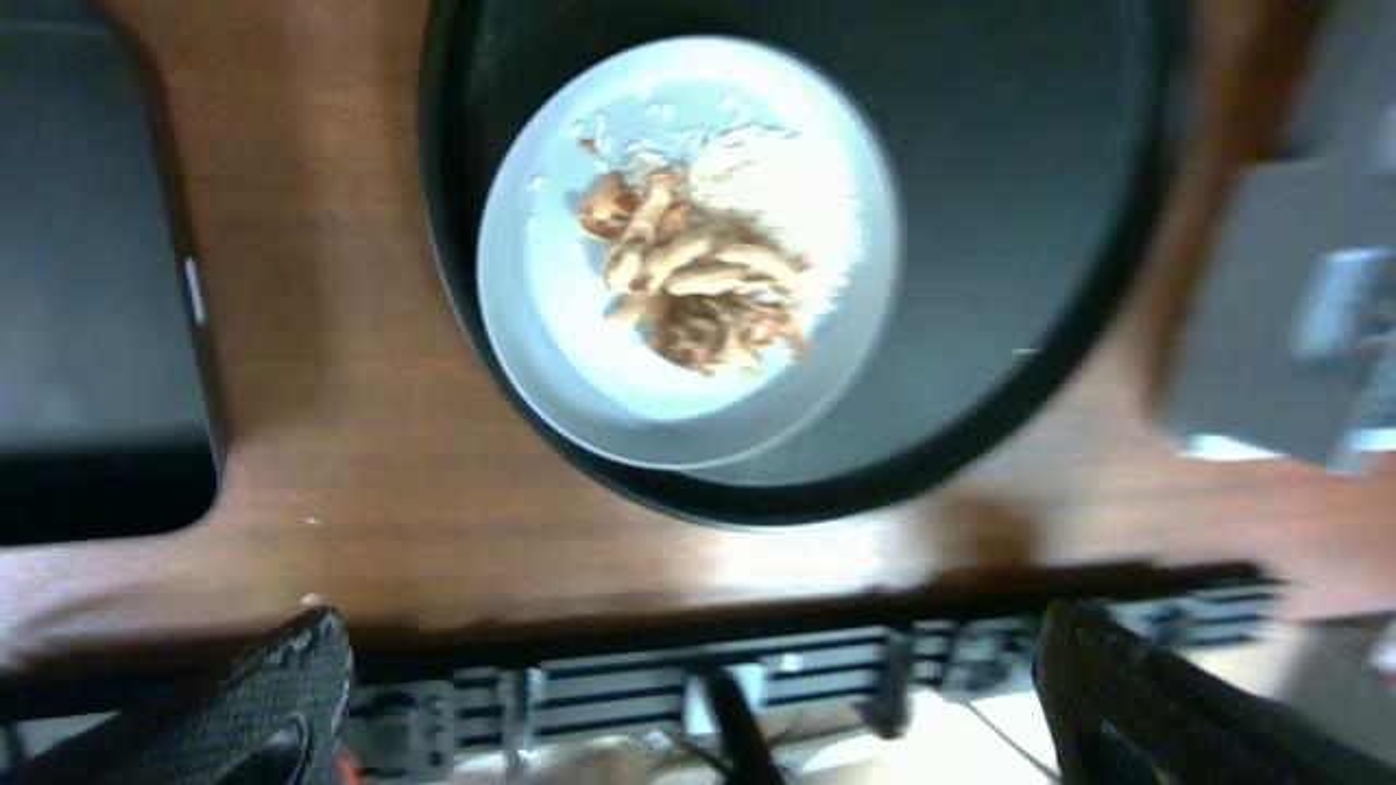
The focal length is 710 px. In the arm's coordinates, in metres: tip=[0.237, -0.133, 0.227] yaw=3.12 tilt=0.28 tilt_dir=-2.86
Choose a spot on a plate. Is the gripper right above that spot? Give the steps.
Plate: pixel (546, 260)
Going straight down, the gripper lands at: (554, 280)
Gap right in the image ≈ -0.002 m
Gap up in the image ≈ 0.009 m
Image right, in the arm's axes = (cos(yaw), sin(yaw)) = (cos(3.12), sin(3.12)) = (-1.000, 0.022)
Image up, in the arm's axes = (-sin(yaw), cos(yaw)) = (-0.022, -1.000)
Move = gap right · image right + gap up · image up = -0.002 · (-1.000, 0.022) + 0.009 · (-0.022, -1.000) = (0.002, -0.009) m
Target = tip + move = (0.237, -0.133) + (0.002, -0.009) = (0.239, -0.142) m
Length of the move = √(0.002² + (-0.009)²) = 0.009 m
Lined up (within 0.02 m)? 0.009 < 0.02, so yes
